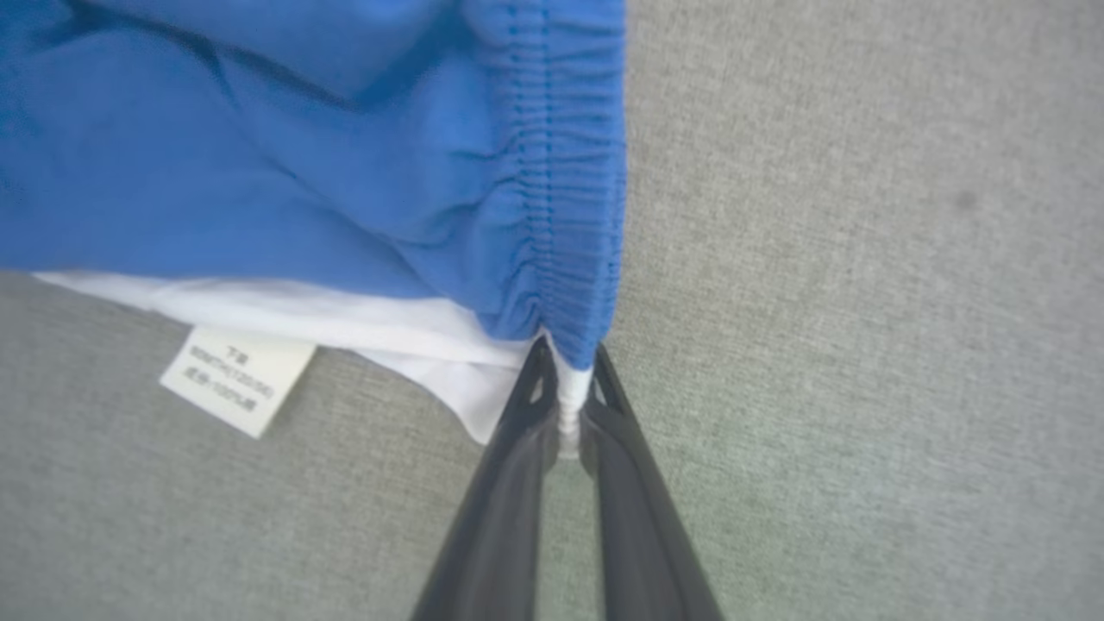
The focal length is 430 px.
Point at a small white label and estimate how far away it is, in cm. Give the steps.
Position in the image: (235, 369)
Edges: (188, 336), (287, 394)
Size in the image = √((287 − 188)² + (394 − 336)²) = 115 px
Physical size ≈ 3.2 cm
Depth = focal length × physical size ÷ size in the image = 430 × 3.2 ÷ 115 = 12.0 cm
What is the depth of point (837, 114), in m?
0.121
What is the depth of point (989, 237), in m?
0.120
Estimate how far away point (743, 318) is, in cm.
11.9
